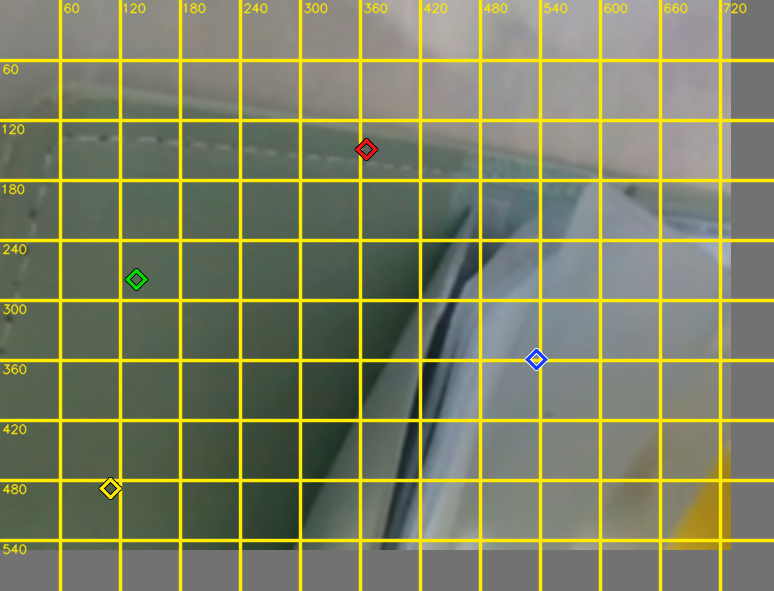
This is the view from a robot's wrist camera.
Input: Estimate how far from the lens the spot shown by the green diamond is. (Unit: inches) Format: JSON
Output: {"result_in": 3.5}
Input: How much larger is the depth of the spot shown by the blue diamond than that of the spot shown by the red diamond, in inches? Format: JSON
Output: {"result_in": 0.8}
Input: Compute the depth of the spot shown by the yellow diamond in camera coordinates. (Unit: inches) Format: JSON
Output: {"result_in": 3.8}
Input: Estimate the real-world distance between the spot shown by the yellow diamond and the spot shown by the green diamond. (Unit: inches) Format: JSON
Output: {"result_in": 0.9}
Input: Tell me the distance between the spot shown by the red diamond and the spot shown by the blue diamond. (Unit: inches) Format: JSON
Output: {"result_in": 1.5}
